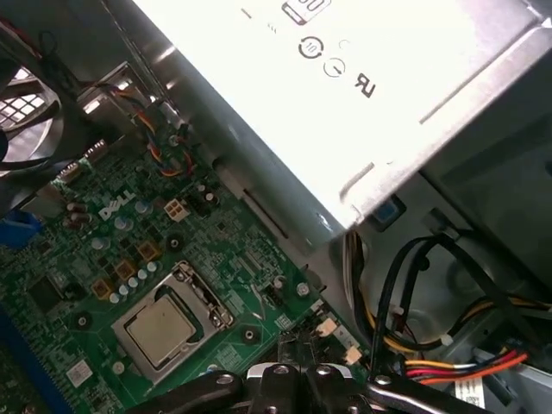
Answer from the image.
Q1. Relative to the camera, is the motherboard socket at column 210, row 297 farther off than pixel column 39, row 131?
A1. yes

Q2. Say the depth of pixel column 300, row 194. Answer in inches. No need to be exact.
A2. 4 inches

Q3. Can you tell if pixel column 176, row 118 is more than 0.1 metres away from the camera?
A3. yes

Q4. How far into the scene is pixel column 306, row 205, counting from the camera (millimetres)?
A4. 99 millimetres

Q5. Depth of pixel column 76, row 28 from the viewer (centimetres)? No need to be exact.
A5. 16 centimetres

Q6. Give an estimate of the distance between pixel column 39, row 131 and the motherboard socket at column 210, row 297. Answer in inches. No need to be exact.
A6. 5 inches

